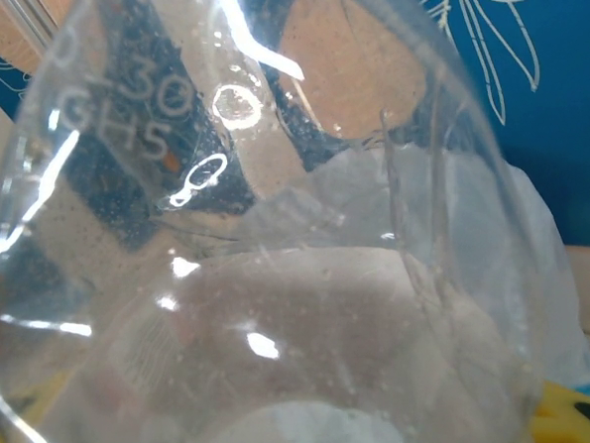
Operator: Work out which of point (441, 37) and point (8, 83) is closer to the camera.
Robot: Point (441, 37).
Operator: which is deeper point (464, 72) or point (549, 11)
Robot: Point (464, 72).
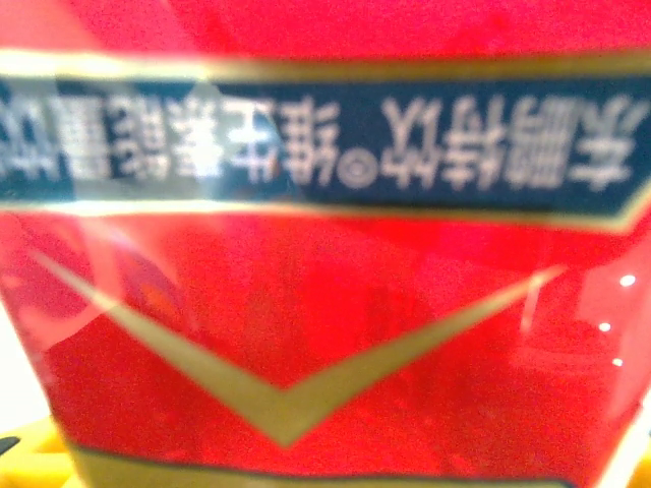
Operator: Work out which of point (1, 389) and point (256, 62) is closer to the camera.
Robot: Point (256, 62).
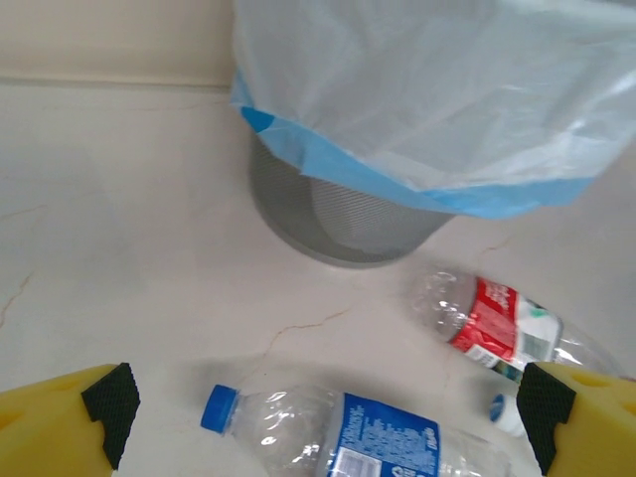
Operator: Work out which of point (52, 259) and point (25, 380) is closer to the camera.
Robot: Point (25, 380).
